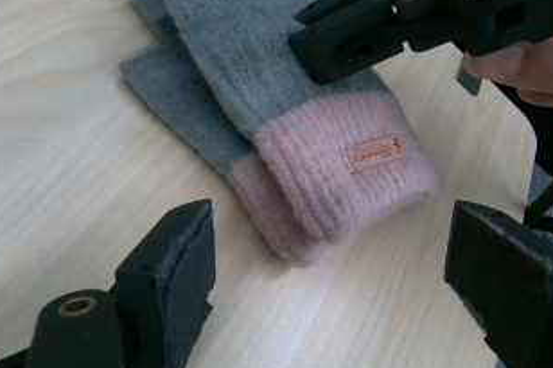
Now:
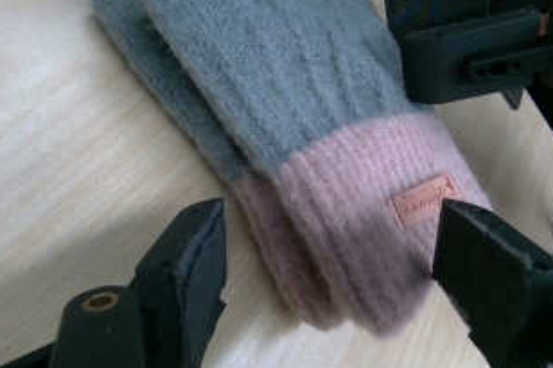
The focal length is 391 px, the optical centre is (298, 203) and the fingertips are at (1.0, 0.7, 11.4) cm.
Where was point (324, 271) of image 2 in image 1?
[294, 206]
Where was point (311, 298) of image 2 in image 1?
[288, 243]
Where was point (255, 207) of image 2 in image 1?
[244, 187]
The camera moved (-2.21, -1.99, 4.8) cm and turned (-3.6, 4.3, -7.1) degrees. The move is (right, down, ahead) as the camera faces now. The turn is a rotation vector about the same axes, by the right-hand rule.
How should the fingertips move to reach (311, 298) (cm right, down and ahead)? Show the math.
In image 1: (288, 243)
Lens distortion: small
Corrected for the turn = (288, 243) rotated by (3.6, -4.3, 7.1) degrees = (255, 215)
Parallax in y = 215 - 298 = -83 px
Pixels from centre = 215 - 203 = 12 px
Depth = (focal length · move down - pixels from centre · move ahead) / parallax = (391 · (-1.99) - 12 · 4.8) / (-83) = (-778.09 - 57.6) / (-83) = -835.69 / (-83) = 10.1 cm
Right of the camera = (x - centre x) · depth / focal length = (311 - 298) · 10.1 / 391 = 0.3 cm
Down from the camera = (y - centre y) · depth / focal length = (298 - 203) · 10.1 / 391 = 2.5 cm
From the fingertips = (right, down, depth) - fingertips = (0.3, 2.5, 10.1) - (1.0, 0.7, 11.4) = (-0.7, 1.8, -1.3) cm
Would the fingertips close on that exact spot? maybe
